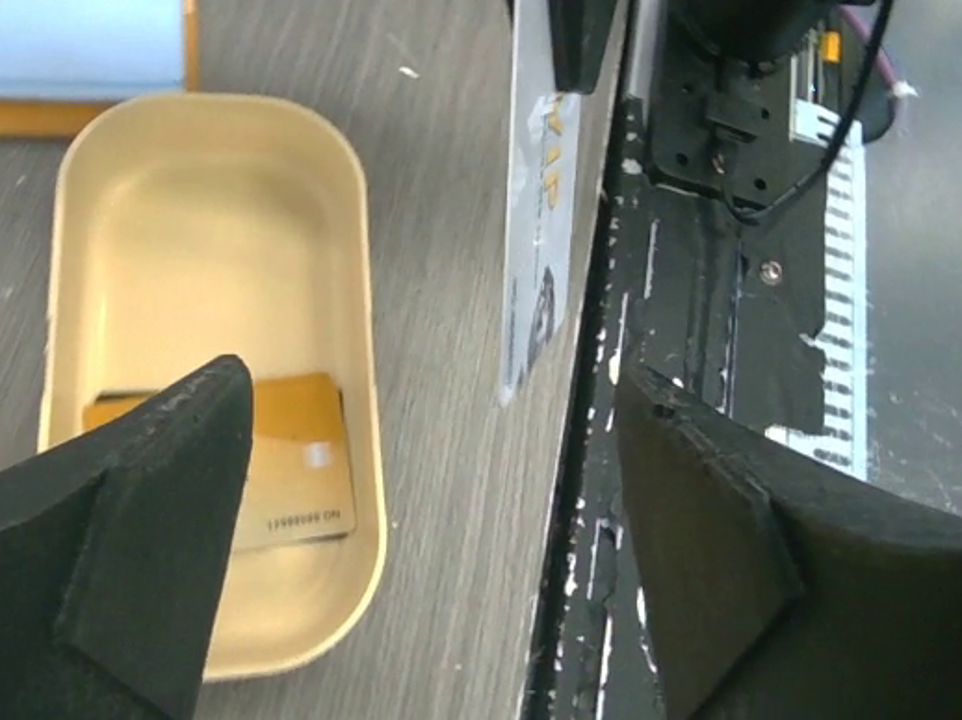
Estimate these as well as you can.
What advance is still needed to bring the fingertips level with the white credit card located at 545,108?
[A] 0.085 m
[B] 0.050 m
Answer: B
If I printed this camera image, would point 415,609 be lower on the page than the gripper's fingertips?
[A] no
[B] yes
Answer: B
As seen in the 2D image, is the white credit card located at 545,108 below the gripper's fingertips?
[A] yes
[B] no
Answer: B
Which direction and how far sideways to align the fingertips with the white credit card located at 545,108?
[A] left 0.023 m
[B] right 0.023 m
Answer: B
